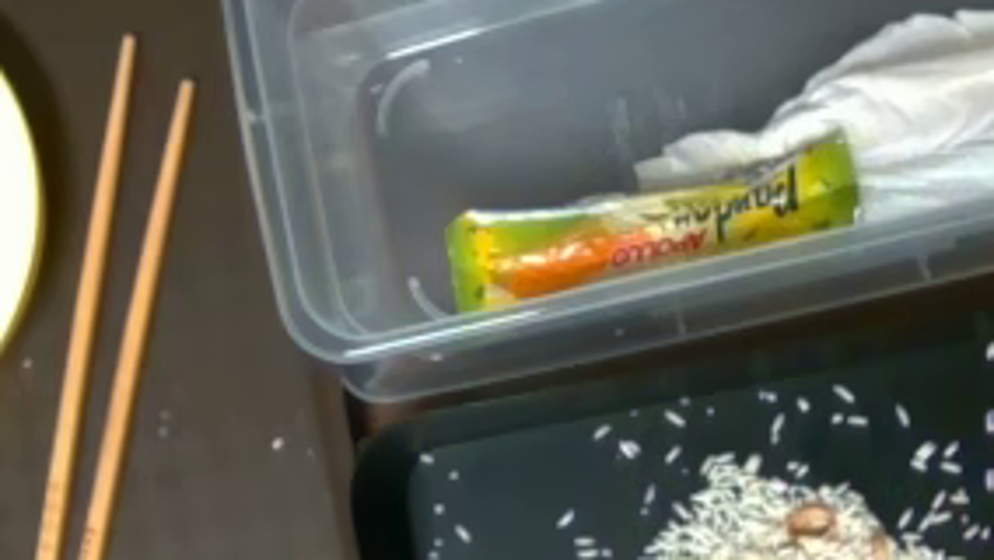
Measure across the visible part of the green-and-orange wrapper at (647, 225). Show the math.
Actual size ≈ 13.1 cm
Edges: (452, 265), (854, 184)
Size in the image = √((854 - 452)² + (265 - 184)²) = 410 px
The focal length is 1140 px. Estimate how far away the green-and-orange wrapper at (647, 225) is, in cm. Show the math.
Depth = focal length × actual size / size in the image = 1140 × 13.1 / 410 = 36.4 cm
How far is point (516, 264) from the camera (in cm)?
37.2
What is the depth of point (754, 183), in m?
0.358
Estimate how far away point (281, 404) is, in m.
0.404
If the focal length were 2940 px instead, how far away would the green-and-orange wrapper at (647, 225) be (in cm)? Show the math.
Depth = focal length × actual size / size in the image = 2940 × 13.1 / 410 = 93.9 cm
